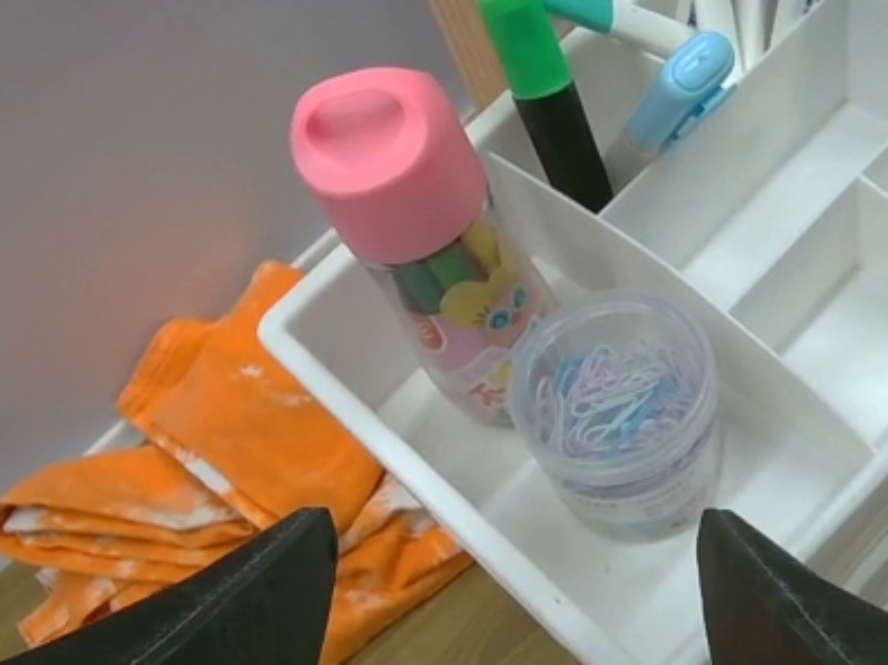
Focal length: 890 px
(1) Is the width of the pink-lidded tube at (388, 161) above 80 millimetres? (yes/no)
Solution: no
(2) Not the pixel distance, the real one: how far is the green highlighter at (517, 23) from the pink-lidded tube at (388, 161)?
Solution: 87 millimetres
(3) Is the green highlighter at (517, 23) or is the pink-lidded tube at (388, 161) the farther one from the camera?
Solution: the green highlighter
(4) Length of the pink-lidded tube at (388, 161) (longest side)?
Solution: 92 millimetres
